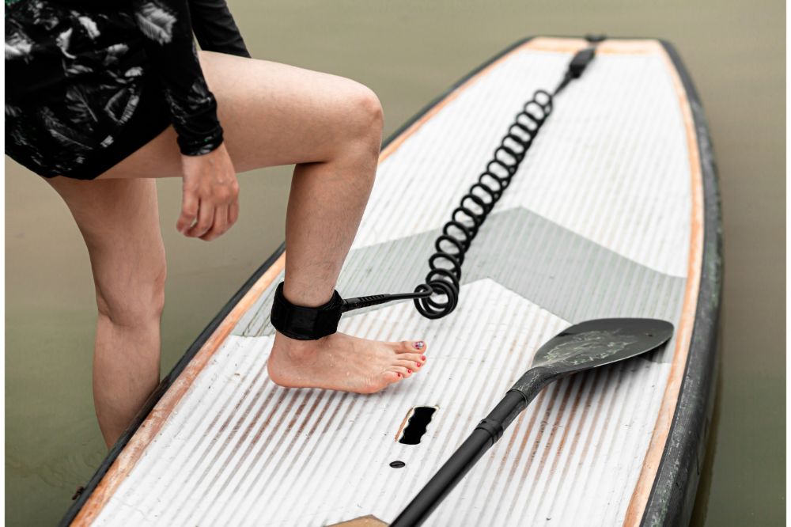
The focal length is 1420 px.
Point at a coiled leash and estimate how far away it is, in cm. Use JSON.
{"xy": [451, 230], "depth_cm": 260.5}
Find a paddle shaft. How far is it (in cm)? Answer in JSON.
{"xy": [472, 448], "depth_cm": 193.5}
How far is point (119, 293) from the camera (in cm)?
214.0
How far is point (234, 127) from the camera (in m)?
1.897
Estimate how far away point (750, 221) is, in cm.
300.0
